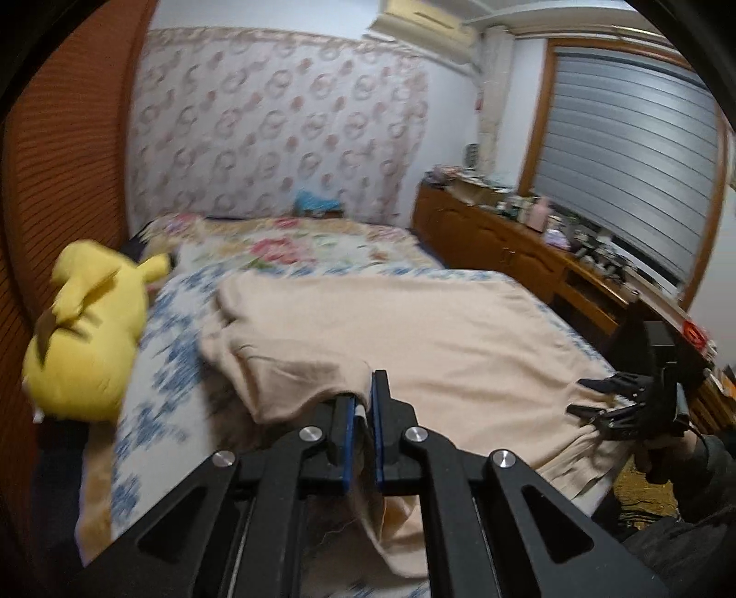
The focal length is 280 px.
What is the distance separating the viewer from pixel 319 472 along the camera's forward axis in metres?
0.065

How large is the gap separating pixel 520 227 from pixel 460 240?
1.514 feet

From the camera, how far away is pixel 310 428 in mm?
78

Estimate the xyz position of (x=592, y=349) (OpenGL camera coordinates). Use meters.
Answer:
(0.432, -0.084, -0.405)

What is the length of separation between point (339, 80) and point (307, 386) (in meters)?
2.230

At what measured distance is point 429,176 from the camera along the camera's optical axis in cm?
220.5

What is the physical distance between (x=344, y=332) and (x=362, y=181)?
6.743 ft

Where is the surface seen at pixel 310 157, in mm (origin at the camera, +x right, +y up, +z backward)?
(-406, 1102, -1877)

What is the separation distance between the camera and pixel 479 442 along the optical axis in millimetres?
215

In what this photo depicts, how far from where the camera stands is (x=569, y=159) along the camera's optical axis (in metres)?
1.400

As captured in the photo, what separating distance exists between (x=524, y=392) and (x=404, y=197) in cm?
229.9

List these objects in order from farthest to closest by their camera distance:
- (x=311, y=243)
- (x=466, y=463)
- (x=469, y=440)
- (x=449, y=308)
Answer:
1. (x=311, y=243)
2. (x=449, y=308)
3. (x=469, y=440)
4. (x=466, y=463)

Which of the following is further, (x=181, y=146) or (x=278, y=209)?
(x=278, y=209)

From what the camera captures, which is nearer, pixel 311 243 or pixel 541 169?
pixel 311 243

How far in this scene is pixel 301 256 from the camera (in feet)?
3.658

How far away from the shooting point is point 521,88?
1485 millimetres

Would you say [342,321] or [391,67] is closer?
[342,321]

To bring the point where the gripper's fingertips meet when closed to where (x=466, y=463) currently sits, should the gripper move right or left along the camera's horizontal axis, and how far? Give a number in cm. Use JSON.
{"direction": "right", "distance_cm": 2.9}

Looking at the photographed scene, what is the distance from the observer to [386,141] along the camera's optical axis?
196.0cm

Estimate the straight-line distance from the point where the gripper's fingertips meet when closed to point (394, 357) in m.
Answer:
0.168

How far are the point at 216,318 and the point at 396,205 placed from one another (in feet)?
7.413

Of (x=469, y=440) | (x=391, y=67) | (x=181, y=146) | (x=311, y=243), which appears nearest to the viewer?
(x=469, y=440)

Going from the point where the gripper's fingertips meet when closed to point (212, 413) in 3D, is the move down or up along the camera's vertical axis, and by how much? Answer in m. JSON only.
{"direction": "down", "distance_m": 0.055}

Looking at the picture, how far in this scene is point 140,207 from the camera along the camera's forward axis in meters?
1.525

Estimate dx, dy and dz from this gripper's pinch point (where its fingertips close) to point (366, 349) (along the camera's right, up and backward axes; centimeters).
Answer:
(0.1, -1.2, -16.6)

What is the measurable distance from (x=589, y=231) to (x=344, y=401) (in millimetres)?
2036

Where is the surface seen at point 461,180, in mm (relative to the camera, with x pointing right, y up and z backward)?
(692, 903, -1812)
